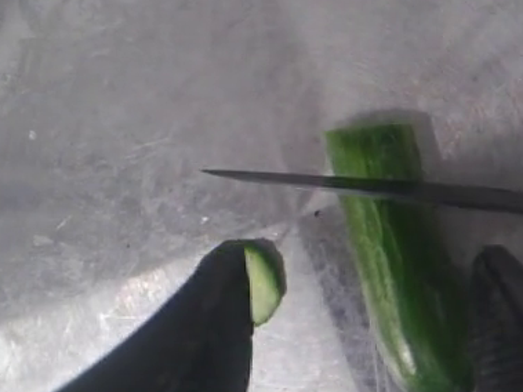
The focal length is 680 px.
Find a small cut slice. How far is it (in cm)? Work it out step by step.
Pixel: (265, 282)
Edges: (262, 241), (270, 317)
Size in the image = sqrt((270 - 262)**2 + (317 - 241)**2) = 76 px
Actual size ~ 2.1 cm
Depth = focal length * actual size / size in the image = 680 * 2.1 / 76 = 18.8 cm
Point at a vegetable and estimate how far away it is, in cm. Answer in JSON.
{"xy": [399, 271], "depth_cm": 17.6}
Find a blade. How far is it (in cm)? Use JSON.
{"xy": [493, 202], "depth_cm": 19.1}
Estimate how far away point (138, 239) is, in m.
0.194
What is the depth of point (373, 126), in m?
0.193
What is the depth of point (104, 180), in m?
0.197
